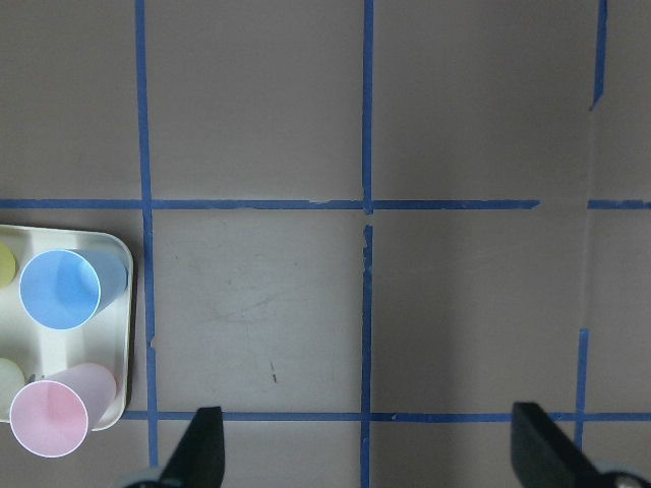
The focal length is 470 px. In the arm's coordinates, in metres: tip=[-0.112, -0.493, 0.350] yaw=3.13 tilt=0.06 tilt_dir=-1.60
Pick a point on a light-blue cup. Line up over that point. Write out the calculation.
Light-blue cup: pixel (68, 285)
Where the gripper would land: (342, 281)
Offset right in the picture ≈ -0.288 m
Offset up in the picture ≈ 0.007 m
Picture right, in the arm's axes = (cos(yaw), sin(yaw)) = (cos(3.13), sin(3.13)) = (-1.000, 0.012)
Picture up, in the arm's axes = (-sin(yaw), cos(yaw)) = (-0.012, -1.000)
Move = offset right * picture right + offset up * picture up = -0.288 * (-1.000, 0.012) + 0.007 * (-0.012, -1.000) = (0.288, -0.010) m
New position = tip + move = (-0.112, -0.493) + (0.288, -0.010) = (0.176, -0.503) m
Distance to move = sqrt(0.288^2 + (-0.010)^2) = 0.288 m
Lined up before the move (within 0.02 m)? 0.288 >= 0.02, so no
